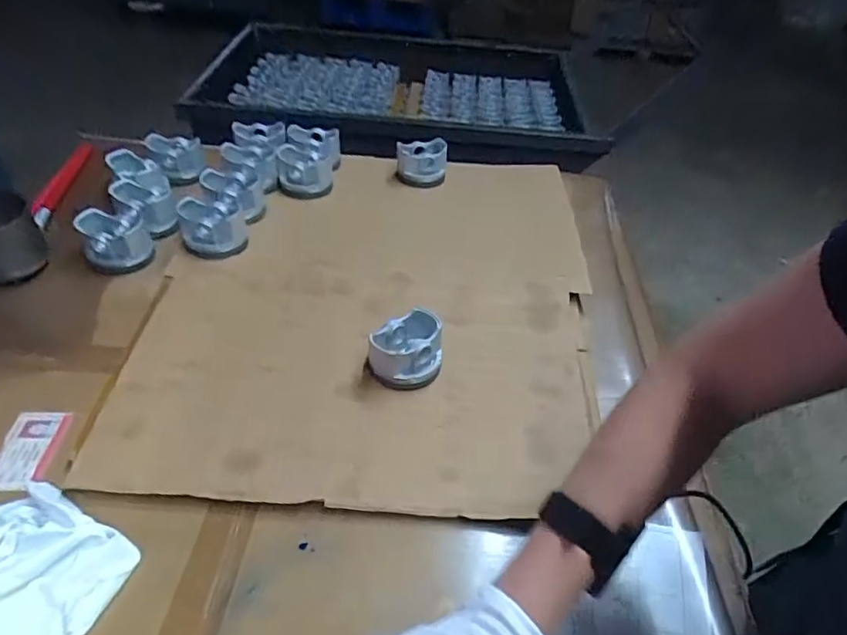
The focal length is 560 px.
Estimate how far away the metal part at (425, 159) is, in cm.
90.5
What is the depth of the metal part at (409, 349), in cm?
60.5
